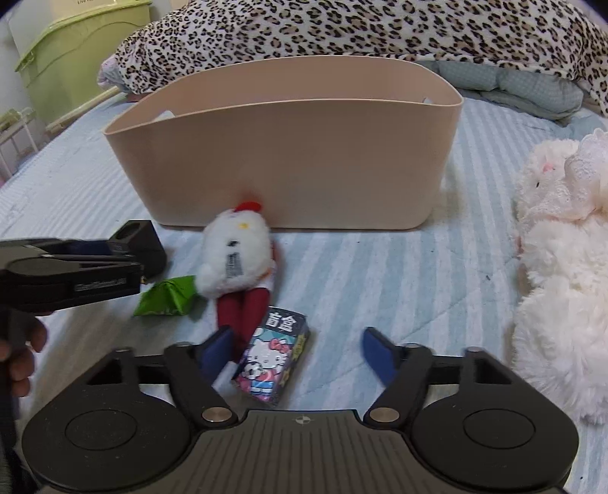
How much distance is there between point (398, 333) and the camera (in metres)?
0.163

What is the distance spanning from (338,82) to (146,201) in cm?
25.2

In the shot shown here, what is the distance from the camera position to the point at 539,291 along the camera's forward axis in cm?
11.4

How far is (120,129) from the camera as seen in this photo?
20.1cm

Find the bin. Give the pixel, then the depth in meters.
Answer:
(289, 152), 0.171 meters

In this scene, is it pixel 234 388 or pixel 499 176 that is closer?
pixel 234 388

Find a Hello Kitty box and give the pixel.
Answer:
(272, 361)

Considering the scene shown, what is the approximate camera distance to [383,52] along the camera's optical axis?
43.8 cm

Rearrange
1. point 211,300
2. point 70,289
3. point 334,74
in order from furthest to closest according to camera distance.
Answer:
point 334,74
point 211,300
point 70,289

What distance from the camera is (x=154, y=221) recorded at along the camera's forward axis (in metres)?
0.264

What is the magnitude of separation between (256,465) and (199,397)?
0.091 feet

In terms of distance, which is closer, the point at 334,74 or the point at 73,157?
the point at 334,74

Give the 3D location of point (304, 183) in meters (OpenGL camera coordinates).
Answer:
(0.001, 0.058, -0.191)

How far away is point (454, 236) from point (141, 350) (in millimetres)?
254

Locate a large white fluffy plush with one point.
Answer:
[562, 258]

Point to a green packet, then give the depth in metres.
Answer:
[167, 296], 0.184 metres

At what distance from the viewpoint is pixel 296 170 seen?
182 mm

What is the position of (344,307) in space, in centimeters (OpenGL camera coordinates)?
(2.7, -2.6, -17.8)

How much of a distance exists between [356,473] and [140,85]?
0.963 metres

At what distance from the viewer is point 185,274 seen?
0.709 feet

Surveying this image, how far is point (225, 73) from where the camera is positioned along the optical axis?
0.950ft
